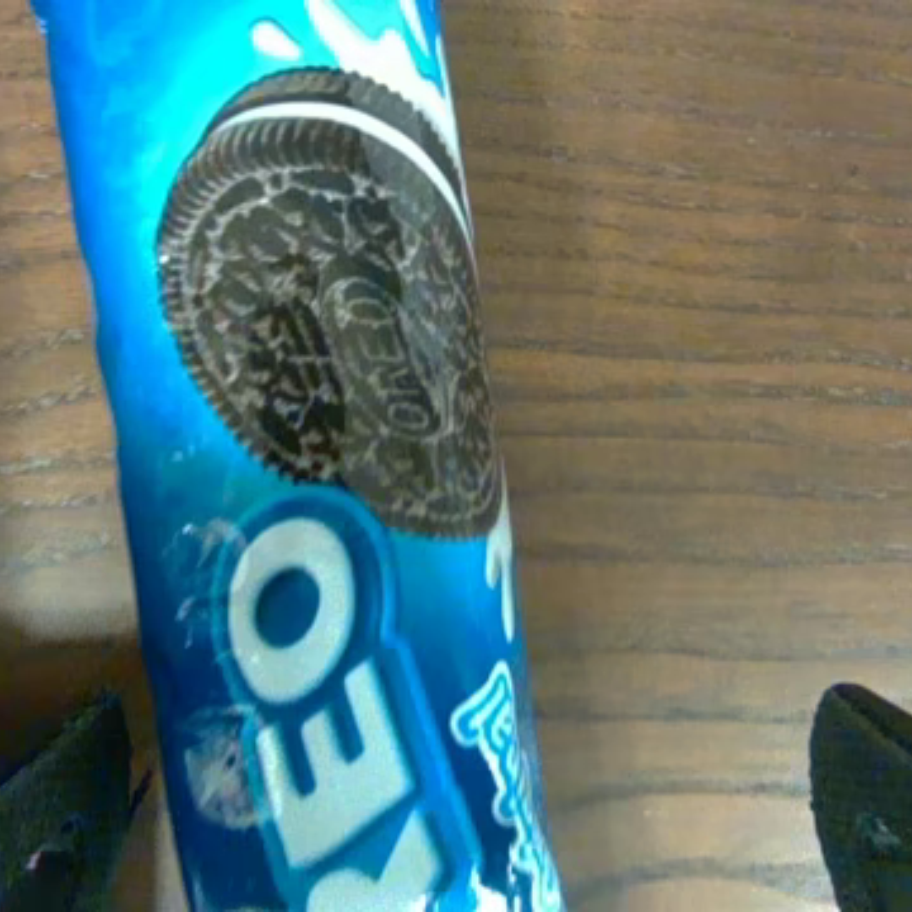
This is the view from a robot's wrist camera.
1. Measure how far the Oreo packet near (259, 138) sits above or below the gripper's centerline in the wrist view. Give it in centimetres. Answer in JSON. Count up as positive.
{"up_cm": 6.6}
2. left/right distance from the fingertips to the Oreo packet
Give it in centimetres. Answer in JSON. Count right as positive.
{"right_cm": -1.8}
3. Along the gripper's axis, how far is the Oreo packet ahead of the jaws (centimetres)? Answer in JSON.
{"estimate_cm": 0.7}
